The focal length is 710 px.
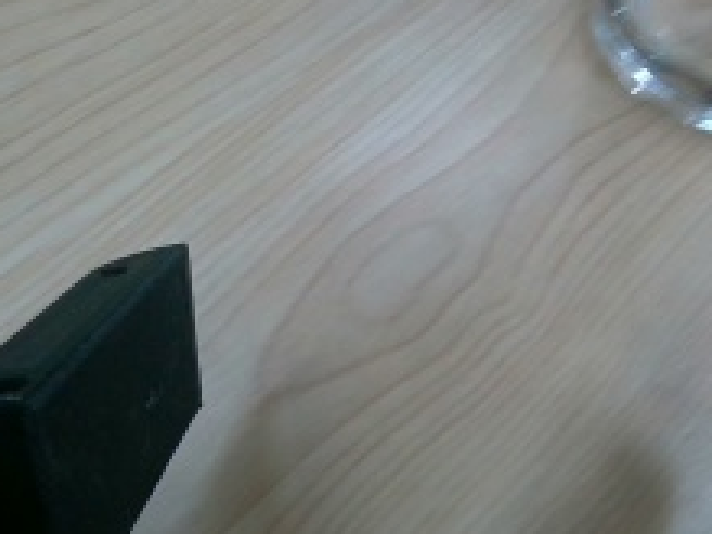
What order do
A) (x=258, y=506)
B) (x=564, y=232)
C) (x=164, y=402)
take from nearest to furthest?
(x=164, y=402), (x=258, y=506), (x=564, y=232)

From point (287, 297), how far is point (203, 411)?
2.4 centimetres

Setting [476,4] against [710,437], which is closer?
[710,437]

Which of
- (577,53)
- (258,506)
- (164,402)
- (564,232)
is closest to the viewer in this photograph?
(164,402)

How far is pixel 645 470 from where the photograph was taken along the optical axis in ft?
0.363

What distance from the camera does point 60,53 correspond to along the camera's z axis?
0.152m

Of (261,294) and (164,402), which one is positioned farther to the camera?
(261,294)

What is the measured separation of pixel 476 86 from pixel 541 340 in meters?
0.057

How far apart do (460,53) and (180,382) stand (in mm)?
95

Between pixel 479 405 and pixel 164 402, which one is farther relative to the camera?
pixel 479 405

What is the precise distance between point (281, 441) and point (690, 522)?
0.066m

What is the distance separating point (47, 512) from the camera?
0.066m

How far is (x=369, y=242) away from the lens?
13.0 cm

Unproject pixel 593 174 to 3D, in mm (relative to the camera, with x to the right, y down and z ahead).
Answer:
(47, -18, 137)

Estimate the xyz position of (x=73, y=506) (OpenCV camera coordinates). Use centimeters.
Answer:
(-2.6, 2.3, 6.9)

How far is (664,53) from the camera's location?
138mm

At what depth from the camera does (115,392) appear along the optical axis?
0.077 meters

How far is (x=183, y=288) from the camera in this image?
0.095m

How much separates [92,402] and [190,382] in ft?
0.111

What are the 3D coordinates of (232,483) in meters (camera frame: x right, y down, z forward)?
(-0.019, 0.034, 0.111)

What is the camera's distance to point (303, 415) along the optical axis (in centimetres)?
11.6

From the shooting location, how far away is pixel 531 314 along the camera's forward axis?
12.3cm

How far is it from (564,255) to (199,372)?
6.8cm
